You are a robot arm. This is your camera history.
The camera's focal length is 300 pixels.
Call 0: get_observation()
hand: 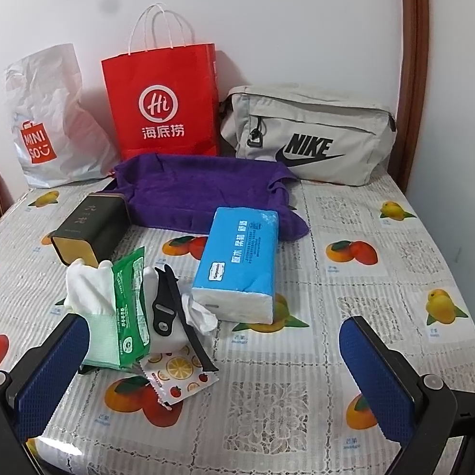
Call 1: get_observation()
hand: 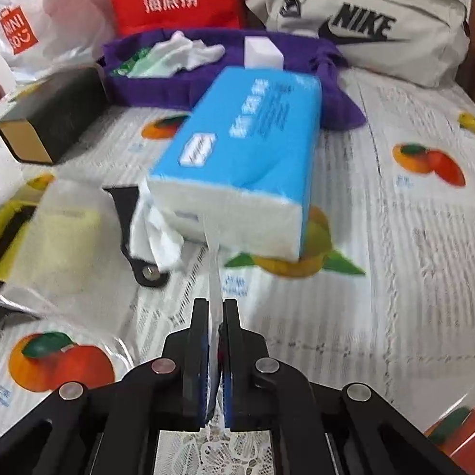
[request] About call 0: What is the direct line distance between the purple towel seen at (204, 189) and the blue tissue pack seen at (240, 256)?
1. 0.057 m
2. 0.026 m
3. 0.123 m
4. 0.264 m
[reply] 4. 0.264 m
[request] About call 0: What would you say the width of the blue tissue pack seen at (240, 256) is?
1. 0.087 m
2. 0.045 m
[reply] 1. 0.087 m
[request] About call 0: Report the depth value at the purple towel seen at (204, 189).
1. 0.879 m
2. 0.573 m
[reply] 2. 0.573 m
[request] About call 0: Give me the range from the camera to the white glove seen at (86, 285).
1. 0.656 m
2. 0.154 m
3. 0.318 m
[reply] 3. 0.318 m
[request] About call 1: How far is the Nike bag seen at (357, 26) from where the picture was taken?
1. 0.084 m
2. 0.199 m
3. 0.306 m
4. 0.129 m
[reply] 3. 0.306 m
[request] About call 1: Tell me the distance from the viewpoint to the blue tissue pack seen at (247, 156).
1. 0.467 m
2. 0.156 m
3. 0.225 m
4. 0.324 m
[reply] 2. 0.156 m
